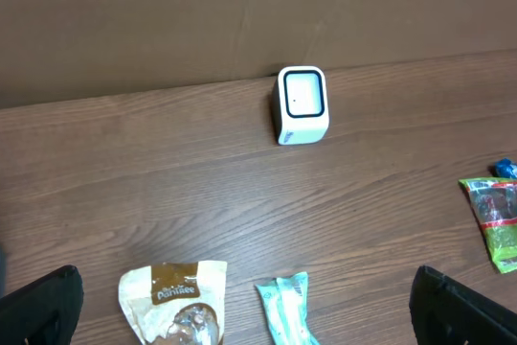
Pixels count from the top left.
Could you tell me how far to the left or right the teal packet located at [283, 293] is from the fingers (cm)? 6.4 centimeters right or so.
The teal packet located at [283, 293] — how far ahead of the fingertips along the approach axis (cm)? 28.3 centimeters ahead.
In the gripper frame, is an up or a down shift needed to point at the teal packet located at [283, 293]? The gripper should go down.
